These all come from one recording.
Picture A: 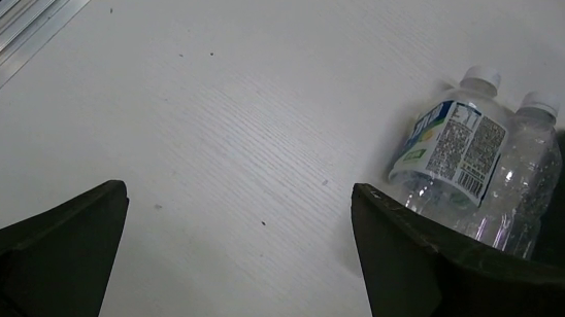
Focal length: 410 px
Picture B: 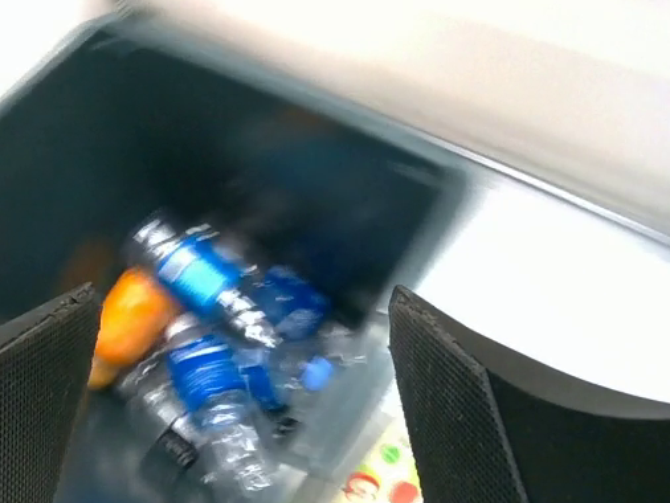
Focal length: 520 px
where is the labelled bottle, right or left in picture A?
right
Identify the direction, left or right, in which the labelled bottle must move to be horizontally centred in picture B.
right
